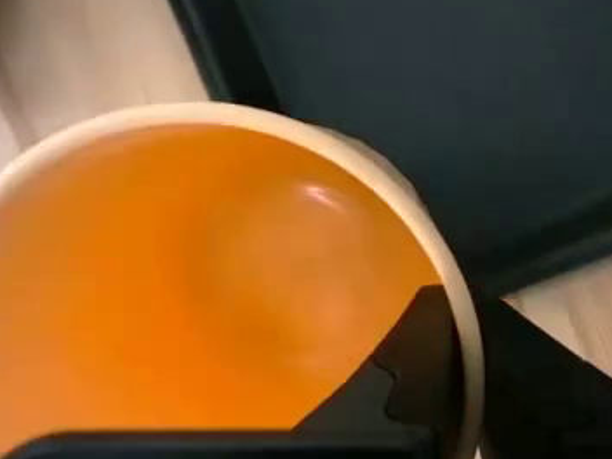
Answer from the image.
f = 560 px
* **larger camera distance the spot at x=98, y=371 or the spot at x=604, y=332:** The spot at x=604, y=332
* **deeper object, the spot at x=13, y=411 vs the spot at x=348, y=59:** The spot at x=348, y=59
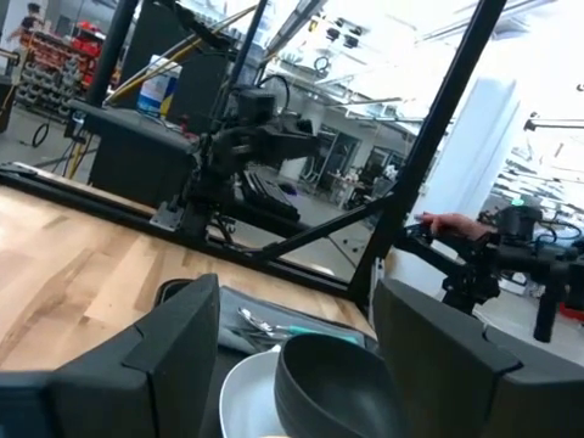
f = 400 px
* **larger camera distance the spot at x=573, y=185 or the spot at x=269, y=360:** The spot at x=573, y=185
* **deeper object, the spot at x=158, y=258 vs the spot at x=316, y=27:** The spot at x=316, y=27
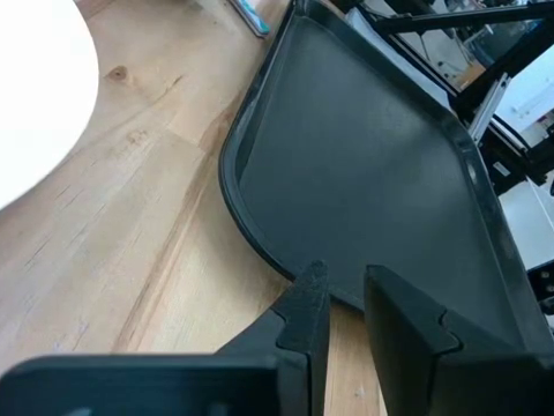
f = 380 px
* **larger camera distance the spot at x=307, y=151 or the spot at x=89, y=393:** The spot at x=307, y=151
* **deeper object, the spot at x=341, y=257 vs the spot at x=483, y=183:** The spot at x=483, y=183
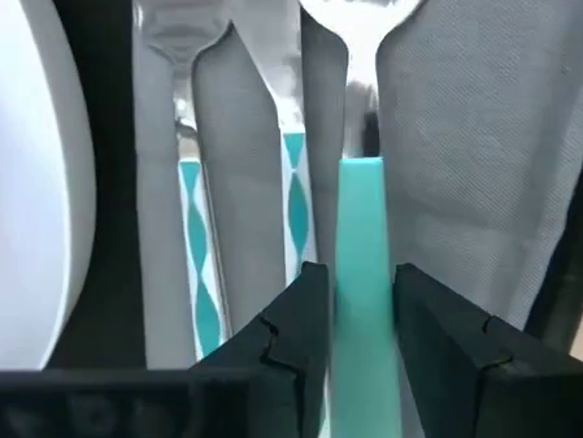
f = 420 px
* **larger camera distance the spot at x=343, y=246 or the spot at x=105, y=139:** The spot at x=105, y=139
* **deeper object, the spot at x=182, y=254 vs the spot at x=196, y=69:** The spot at x=182, y=254
